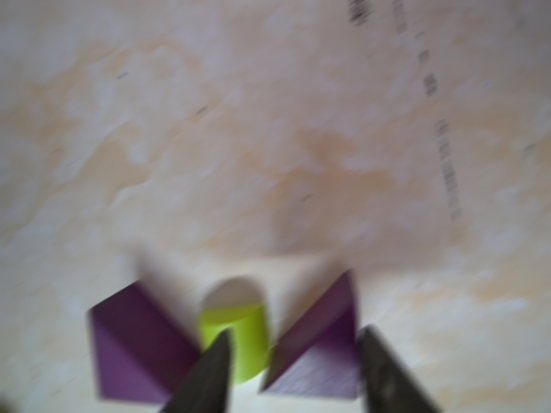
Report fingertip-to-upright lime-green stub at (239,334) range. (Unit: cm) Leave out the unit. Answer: 3.2
